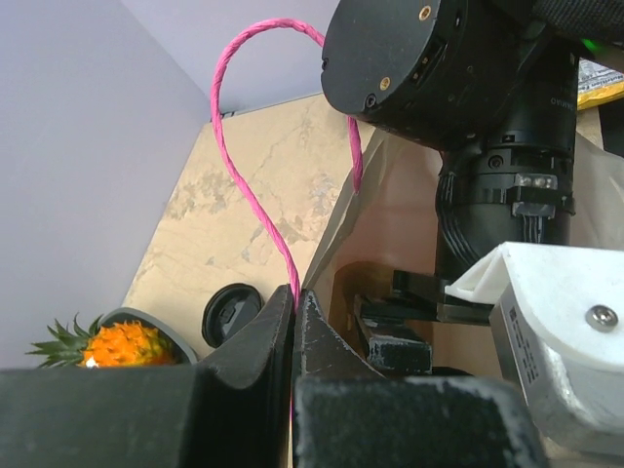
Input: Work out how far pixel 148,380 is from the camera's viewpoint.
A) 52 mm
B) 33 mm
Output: B
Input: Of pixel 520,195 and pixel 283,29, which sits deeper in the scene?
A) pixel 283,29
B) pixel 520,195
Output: A
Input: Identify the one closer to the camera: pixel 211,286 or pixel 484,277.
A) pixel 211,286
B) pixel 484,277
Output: B
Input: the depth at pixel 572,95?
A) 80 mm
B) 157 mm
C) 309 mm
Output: B
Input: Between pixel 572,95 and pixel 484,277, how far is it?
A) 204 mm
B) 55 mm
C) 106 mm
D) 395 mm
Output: C
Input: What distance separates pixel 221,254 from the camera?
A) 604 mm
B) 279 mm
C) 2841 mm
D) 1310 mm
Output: A
